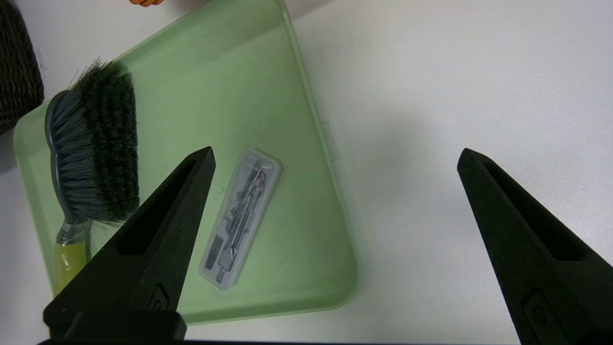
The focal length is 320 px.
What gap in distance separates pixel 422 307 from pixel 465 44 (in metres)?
0.186

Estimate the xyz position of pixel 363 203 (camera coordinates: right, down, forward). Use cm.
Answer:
(4.4, 2.3, 24.2)

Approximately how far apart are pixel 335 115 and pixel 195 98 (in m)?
0.134

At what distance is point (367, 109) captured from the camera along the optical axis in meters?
0.237

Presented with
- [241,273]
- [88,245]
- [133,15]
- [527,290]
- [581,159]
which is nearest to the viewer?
[527,290]

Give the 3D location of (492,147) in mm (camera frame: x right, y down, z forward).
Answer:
(122, -17, 208)

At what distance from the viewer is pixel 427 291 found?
22.9cm

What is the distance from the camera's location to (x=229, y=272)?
0.274m

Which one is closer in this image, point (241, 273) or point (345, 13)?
point (345, 13)

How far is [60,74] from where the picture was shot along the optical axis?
360 millimetres

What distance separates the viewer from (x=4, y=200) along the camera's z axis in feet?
1.390

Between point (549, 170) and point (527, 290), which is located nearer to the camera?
point (527, 290)

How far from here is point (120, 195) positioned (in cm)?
30.6

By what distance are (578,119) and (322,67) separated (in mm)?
170

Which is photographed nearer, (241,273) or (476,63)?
(476,63)

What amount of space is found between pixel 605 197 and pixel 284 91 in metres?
0.223

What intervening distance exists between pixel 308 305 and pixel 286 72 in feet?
0.628

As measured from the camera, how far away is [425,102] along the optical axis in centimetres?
22.2

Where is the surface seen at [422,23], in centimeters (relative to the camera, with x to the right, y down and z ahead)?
(8.0, -10.3, 21.9)

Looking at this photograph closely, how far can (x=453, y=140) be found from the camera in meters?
0.216

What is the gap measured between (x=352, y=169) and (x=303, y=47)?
10.4 centimetres

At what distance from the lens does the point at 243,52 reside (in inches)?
10.67

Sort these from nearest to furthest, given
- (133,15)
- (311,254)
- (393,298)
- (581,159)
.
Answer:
(581,159), (393,298), (311,254), (133,15)
